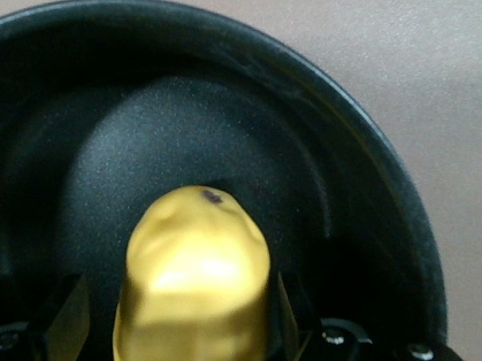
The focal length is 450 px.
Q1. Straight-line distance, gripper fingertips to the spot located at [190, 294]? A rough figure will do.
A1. 1 in

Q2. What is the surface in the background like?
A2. It is a plain, light greyish-beige surface.

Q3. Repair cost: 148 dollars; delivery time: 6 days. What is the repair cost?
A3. 148 dollars

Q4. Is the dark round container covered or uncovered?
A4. Uncovered

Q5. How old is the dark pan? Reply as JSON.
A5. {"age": null, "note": "can't tell from the photo"}

